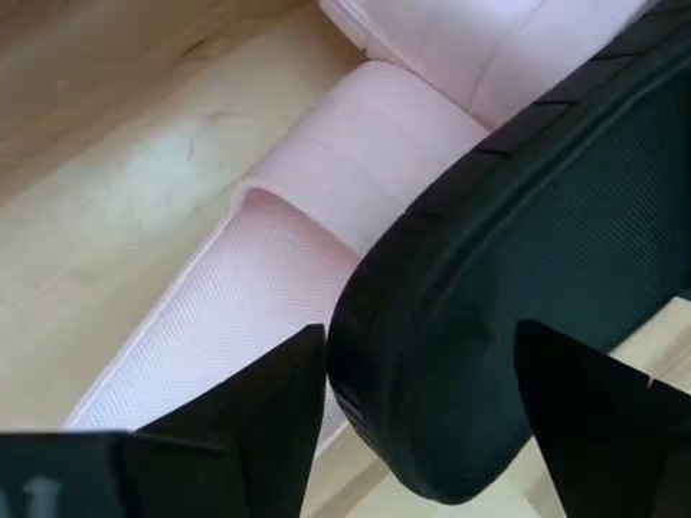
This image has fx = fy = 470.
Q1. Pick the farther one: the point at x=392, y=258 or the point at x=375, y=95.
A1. the point at x=375, y=95

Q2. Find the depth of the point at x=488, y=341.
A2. about 0.116 meters

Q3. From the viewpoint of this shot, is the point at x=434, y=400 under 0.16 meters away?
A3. yep

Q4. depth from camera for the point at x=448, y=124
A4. about 0.162 meters

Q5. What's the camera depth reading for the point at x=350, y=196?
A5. about 0.149 meters

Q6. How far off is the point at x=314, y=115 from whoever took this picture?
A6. about 0.167 meters

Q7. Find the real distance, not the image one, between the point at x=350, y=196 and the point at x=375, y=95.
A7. about 0.041 meters

